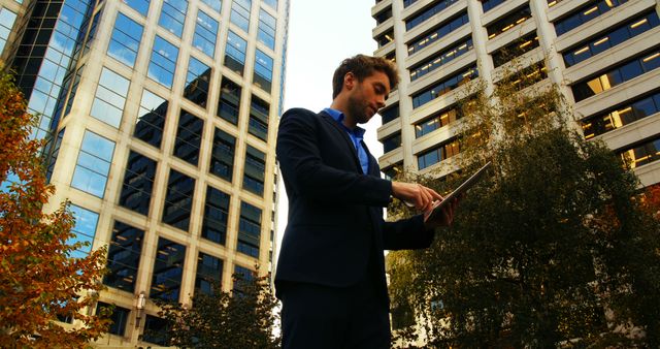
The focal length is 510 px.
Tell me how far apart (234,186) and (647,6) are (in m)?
36.7

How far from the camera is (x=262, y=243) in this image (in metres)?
49.4

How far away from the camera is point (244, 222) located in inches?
1906

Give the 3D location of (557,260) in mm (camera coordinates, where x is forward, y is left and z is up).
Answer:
(16938, -7509, -2843)

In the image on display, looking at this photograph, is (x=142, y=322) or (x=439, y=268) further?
(x=142, y=322)

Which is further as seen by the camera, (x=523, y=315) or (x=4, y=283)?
(x=523, y=315)

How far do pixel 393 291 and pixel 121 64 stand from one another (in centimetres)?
3374

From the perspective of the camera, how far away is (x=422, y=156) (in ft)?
158

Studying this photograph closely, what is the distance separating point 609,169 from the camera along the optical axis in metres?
18.7

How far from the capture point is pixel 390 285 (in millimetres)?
21688

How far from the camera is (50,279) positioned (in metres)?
14.1

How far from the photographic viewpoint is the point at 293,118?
2.92 meters

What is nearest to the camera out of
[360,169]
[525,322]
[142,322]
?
[360,169]

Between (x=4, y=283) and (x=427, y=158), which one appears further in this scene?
(x=427, y=158)

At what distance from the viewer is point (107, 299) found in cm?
3616

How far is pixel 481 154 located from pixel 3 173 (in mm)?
17149

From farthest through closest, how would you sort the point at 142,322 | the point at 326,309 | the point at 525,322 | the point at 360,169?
1. the point at 142,322
2. the point at 525,322
3. the point at 360,169
4. the point at 326,309

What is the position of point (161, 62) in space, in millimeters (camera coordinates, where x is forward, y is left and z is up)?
(47406, 15583, 10341)

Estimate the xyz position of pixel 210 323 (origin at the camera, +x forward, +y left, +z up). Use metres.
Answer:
(21.45, 4.98, -6.23)

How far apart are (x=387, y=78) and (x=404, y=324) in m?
19.7

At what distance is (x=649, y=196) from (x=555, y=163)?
9.78 m

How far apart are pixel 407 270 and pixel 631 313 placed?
7.84 metres

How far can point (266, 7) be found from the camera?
62.3 metres
